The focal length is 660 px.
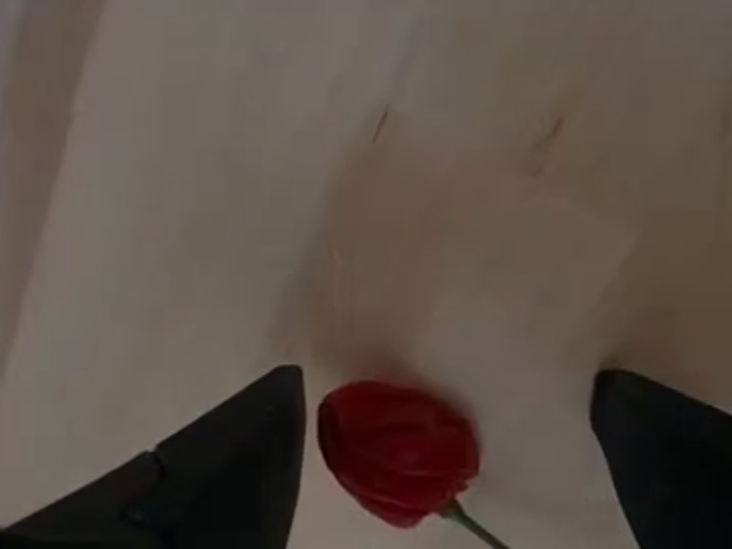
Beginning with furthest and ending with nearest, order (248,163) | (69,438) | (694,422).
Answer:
(69,438), (248,163), (694,422)

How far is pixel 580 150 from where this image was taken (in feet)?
0.293

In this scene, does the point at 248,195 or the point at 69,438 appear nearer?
the point at 248,195

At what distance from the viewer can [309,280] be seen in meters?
0.104

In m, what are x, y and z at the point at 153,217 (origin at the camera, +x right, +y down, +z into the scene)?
(-0.034, -0.009, 0.107)

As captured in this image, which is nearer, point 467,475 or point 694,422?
point 694,422

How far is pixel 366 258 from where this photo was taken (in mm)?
101

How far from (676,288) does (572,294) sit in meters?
0.014

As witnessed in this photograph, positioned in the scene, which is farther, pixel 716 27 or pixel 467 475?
pixel 467 475

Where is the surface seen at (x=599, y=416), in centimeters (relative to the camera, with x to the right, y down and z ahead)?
(3.6, 2.2, 10.0)

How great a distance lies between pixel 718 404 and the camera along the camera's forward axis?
95 mm

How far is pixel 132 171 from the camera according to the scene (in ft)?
0.346

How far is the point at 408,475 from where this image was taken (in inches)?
3.97

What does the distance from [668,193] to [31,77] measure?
0.097m

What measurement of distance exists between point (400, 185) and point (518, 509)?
0.189 feet

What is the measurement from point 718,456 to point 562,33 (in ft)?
0.184

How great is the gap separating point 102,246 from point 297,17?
0.163 ft

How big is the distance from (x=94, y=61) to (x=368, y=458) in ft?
0.241

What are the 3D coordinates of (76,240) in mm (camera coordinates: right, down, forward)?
(-48, -6, 112)

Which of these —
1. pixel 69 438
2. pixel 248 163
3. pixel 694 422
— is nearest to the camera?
pixel 694 422

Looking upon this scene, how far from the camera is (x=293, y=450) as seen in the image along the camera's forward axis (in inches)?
3.74

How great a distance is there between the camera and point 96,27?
100mm

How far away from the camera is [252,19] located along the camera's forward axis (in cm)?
9.4
